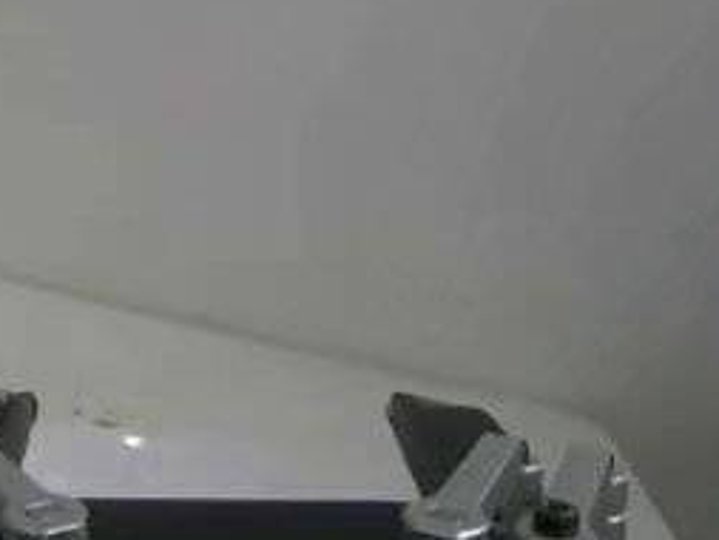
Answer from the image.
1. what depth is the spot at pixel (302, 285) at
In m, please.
0.600 m.
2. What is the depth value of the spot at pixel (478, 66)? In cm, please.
56.0 cm.
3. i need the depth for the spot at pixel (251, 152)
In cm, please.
57.0 cm.
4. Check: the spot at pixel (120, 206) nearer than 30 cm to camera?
Nope.
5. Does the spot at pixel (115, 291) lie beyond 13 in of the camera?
Yep.
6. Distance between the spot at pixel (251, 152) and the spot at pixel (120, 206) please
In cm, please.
9.1 cm.
